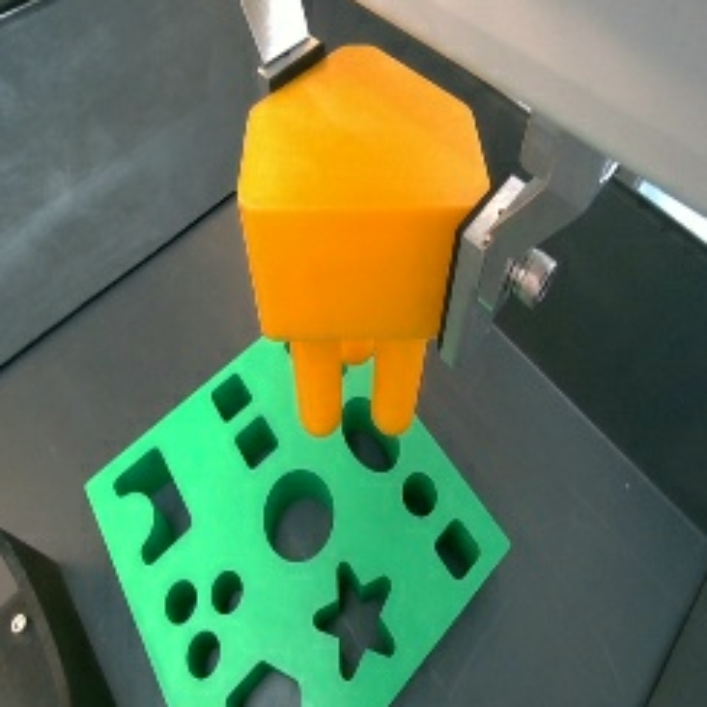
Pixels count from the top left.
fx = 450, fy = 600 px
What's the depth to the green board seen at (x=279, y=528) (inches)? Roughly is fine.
15in from the camera.
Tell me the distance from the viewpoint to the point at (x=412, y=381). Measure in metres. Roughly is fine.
About 0.17m.
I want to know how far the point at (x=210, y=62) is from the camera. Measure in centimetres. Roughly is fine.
About 51cm from the camera.
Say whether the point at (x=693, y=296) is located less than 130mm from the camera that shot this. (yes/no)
No
